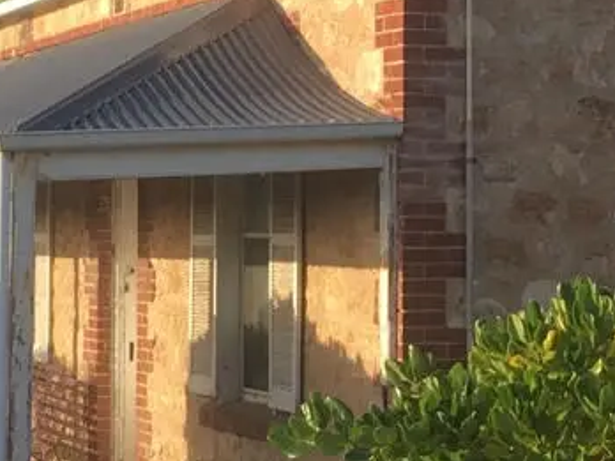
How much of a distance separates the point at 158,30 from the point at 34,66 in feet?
7.58

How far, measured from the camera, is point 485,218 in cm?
869

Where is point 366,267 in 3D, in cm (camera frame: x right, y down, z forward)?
(32, 20, 907)

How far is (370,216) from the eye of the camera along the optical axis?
905cm

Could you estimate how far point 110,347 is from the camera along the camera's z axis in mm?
12952

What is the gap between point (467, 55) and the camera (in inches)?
339

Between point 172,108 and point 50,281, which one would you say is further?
point 50,281

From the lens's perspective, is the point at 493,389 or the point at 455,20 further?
the point at 455,20

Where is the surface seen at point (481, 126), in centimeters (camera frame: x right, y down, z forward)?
(91, -55, 866)

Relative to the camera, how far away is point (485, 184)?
8.68m

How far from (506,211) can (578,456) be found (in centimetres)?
558

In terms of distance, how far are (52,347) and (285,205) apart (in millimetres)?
4436

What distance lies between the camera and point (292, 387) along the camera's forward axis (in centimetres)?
998

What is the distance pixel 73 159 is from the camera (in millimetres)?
8183

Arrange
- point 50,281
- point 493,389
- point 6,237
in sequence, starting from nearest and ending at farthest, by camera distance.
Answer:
point 493,389
point 6,237
point 50,281

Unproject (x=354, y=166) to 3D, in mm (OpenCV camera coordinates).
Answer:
(242, -328, 8547)

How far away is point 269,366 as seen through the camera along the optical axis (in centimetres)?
1045

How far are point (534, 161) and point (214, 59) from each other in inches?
76.0

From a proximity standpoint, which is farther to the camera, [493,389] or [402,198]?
[402,198]

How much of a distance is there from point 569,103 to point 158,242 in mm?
4075

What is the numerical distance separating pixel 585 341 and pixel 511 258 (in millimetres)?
5232

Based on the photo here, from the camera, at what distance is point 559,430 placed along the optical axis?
3.24m

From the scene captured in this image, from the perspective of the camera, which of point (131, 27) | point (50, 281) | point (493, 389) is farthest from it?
point (50, 281)
